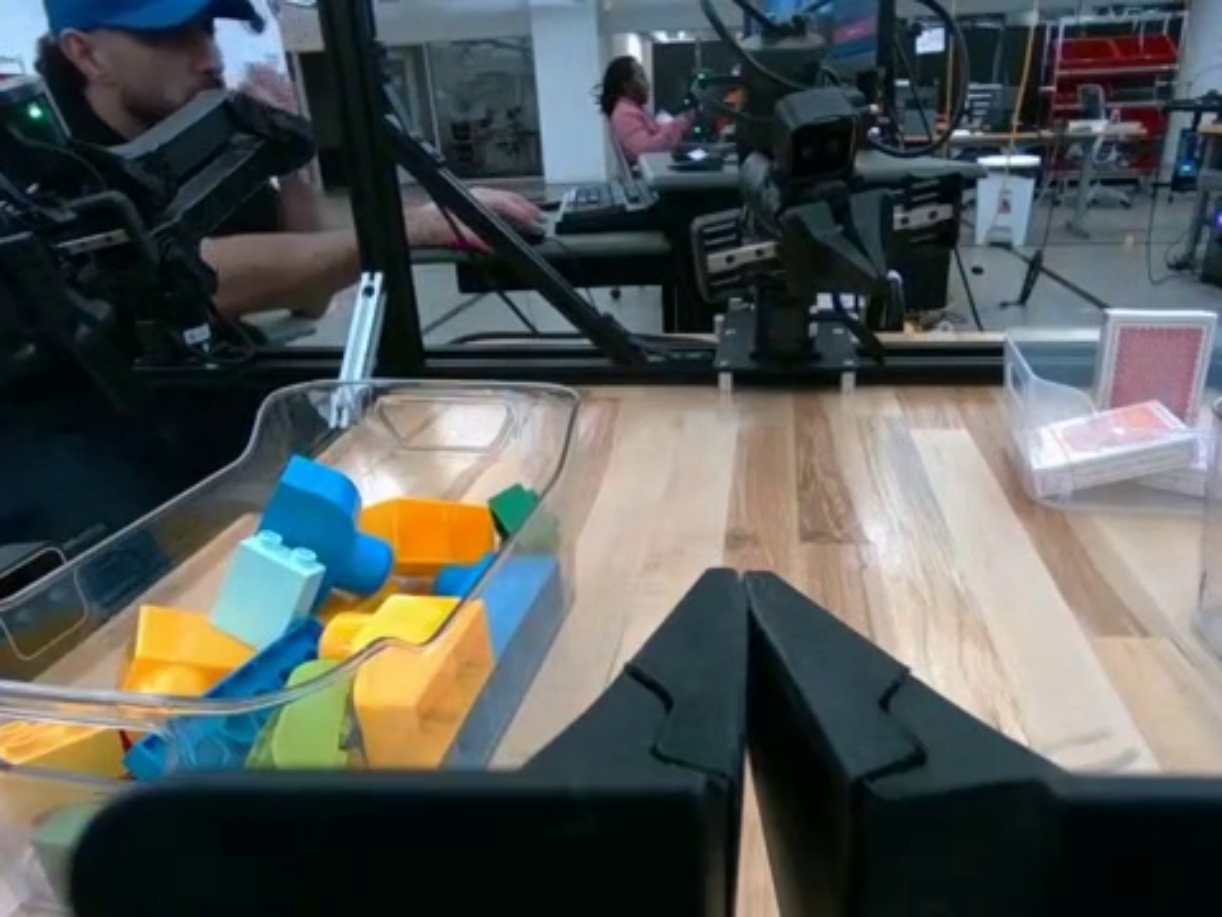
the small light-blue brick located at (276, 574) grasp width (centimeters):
3.5
